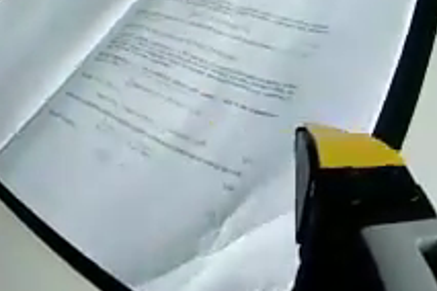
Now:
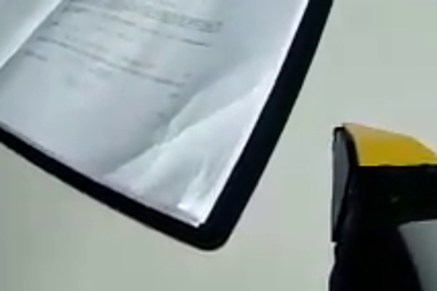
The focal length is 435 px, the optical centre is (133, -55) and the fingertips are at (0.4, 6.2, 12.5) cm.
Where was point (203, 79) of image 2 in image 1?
[266, 168]
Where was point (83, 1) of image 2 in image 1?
[122, 48]
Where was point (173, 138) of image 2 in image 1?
[222, 248]
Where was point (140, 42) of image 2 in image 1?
[191, 108]
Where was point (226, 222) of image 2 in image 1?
out of view
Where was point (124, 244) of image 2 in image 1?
out of view
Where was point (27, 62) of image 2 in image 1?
[54, 126]
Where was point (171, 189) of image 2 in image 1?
out of view
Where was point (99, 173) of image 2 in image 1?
[132, 281]
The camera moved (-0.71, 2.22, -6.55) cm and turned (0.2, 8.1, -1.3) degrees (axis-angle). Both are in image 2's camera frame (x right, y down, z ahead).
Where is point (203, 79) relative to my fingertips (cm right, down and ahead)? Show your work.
Same point in image 1: (266, 168)
Lens distortion: too large to triangulate
Estimated depth ≈ 23.6 cm
Right of the camera ≈ 4.0 cm
Down from the camera ≈ 7.6 cm
Offset = (right, down, depth) - fingertips = (4.0, 7.6, 23.6) - (0.4, 6.2, 12.5) = (3.6, 1.4, 11.1) cm
Between the fingers? no
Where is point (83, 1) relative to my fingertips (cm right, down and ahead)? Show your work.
Same point in image 1: (122, 48)
Lens distortion: small
Without the rotation = (122, 48) rotated by (-0.2, -8.1, 1.3) degrees = (57, 50)
Shift in y = 50 - 1 = 49 px
Pixels from centre = 50 - (-55) = 105 px
Depth = (focal length * move down - pixels from centre * move ahead) / shift = (435 * 2.22 - 105 * (-6.55)) / 49 = (965.7 - (-687.75)) / 49 = 1653.45 / 49 = 33.7 cm
Right of the camera = (x - centre x) * depth / focal length = (83 - 133) * 33.7 / 435 = -3.9 cm
Down from the camera = (y - centre y) * depth / focal length = (1 - (-55)) * 33.7 / 435 = 4.3 cm
Offset = (right, down, depth) - fingertips = (-3.9, 4.3, 33.7) - (0.4, 6.2, 12.5) = (-4.3, -1.9, 21.2) cm
Between the fingers? no
